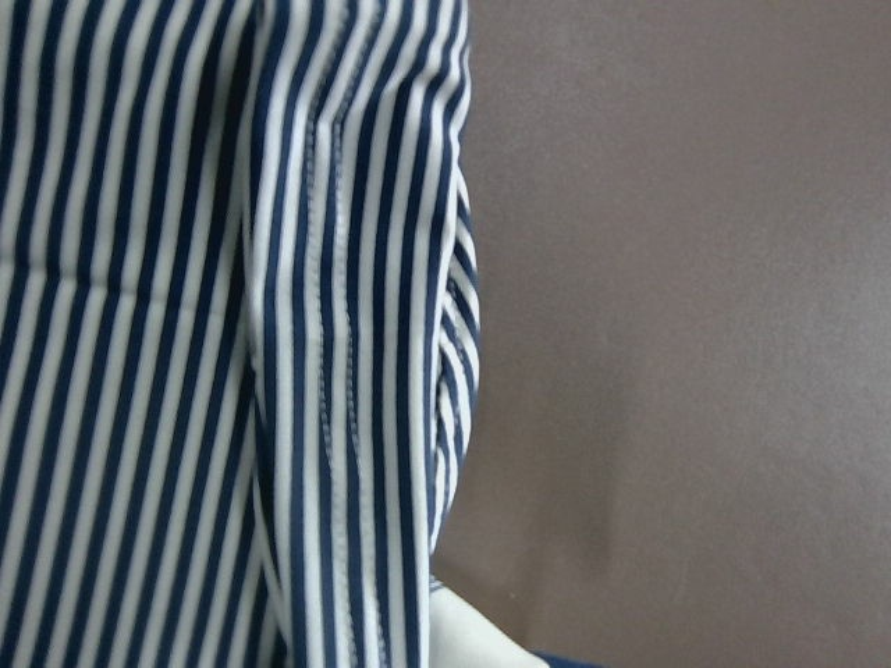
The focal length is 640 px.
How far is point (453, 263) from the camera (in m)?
0.16
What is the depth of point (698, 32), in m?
0.19
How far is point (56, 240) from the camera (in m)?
0.14
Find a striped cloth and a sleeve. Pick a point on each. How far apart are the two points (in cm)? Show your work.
Striped cloth: pixel (240, 309), depth ≈ 14.3 cm
Sleeve: pixel (364, 309), depth ≈ 14.6 cm
Gap in the image plane ≈ 2.7 cm
Depth gap = 14.6 − 14.3 = 0.3 cm
Straight-line distance = √(gap in the image plane² + depth gap²) = √(2.7² + 0.3²) = 2.7 cm
